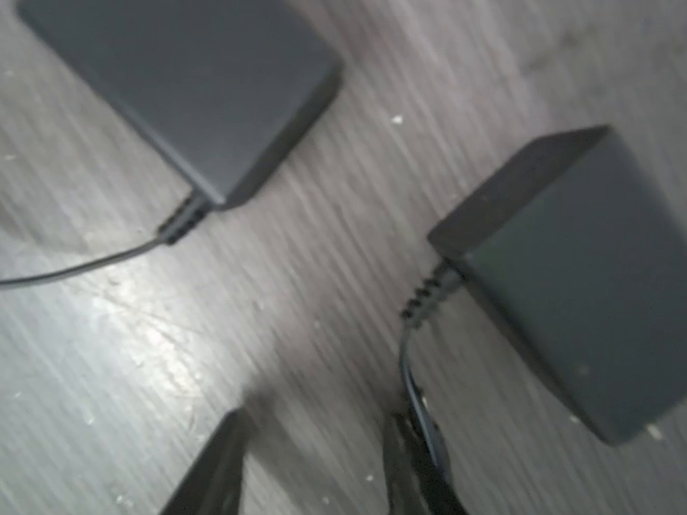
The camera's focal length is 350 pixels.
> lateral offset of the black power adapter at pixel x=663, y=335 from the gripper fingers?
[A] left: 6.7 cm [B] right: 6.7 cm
B
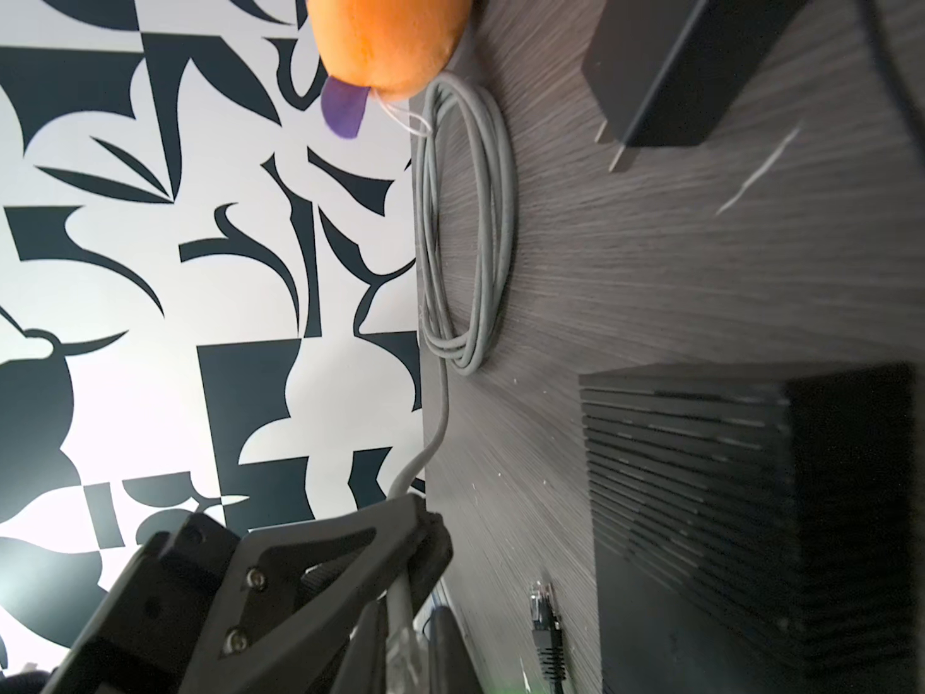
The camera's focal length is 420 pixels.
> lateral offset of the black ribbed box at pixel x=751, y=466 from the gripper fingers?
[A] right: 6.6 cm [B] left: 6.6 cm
A
